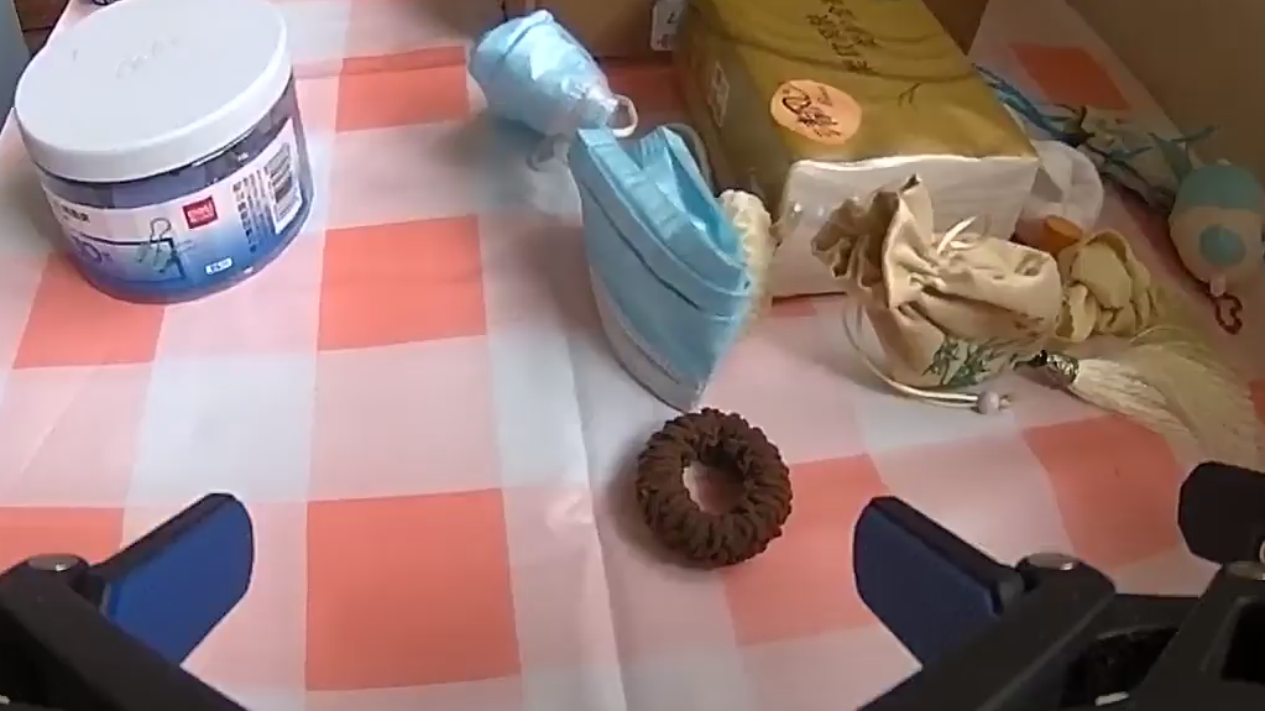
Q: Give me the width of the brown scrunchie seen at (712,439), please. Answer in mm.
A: 43 mm
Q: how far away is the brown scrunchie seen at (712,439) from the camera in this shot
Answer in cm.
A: 25.3 cm
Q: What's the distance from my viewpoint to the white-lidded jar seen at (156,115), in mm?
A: 260 mm
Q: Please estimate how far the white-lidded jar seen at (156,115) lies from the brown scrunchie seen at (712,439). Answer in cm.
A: 19.1 cm
